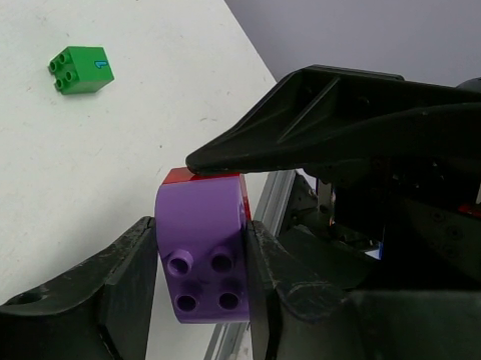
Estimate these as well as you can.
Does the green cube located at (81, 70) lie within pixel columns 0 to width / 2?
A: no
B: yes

B

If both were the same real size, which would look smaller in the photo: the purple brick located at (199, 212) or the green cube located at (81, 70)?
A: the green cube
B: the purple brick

A

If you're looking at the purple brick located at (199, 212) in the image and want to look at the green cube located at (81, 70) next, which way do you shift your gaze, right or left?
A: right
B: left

B

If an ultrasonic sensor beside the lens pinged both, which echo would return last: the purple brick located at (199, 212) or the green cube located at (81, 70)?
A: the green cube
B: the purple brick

A

